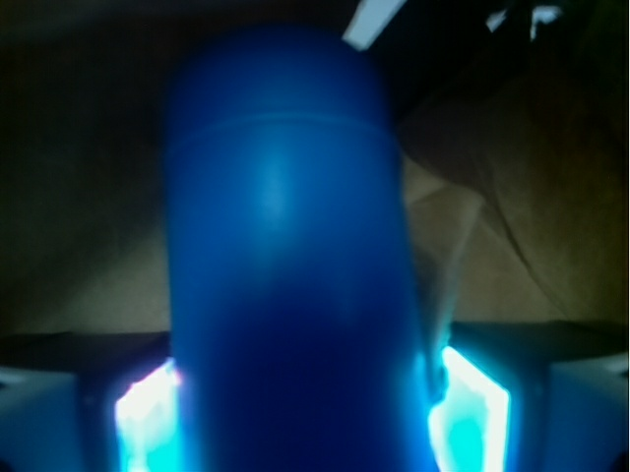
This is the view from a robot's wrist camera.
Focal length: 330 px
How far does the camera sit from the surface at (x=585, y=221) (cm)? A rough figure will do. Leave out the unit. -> 7
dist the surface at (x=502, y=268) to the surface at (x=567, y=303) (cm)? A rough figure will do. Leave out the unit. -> 2
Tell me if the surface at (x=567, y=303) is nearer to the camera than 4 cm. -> no
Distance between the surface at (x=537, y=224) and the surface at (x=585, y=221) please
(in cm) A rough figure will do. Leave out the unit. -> 1
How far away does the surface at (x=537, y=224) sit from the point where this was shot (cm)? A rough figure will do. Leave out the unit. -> 7
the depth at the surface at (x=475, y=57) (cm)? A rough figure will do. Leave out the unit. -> 6
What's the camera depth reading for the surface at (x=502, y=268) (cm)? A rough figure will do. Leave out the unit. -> 7
